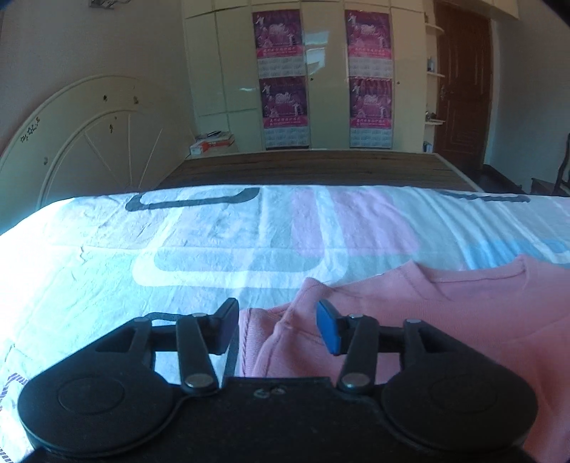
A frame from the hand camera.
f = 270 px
Prompt: Camera distance of the curved white headboard near (89, 142)?
Response: 2.9 ft.

Prompt: Tell me how far into the scene the patterned bedsheet near (213, 256) sits, measured from the camera.
Response: 1.0 ft.

Prompt: Looking at this photo, what's the depth of the small pink shirt near (445, 313)?
Response: 0.6 ft.

Prompt: Which is the more faraway one, the surface at (289, 134) or the surface at (164, 60)?
Response: The surface at (289, 134).

